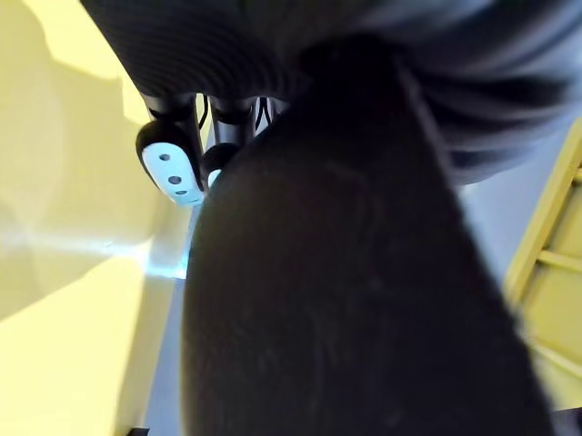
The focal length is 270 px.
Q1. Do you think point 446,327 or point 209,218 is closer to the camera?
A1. I'd say point 446,327.

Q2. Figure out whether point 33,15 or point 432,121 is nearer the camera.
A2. Point 432,121, it seems.

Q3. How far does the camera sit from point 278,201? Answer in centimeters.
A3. Close to 6.4 cm.

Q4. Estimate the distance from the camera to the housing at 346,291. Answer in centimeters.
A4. The camera is 5.5 cm from the housing at 346,291.

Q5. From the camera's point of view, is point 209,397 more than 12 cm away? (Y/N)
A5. N

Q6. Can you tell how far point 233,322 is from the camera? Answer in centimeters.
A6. Looks like 6.3 cm.

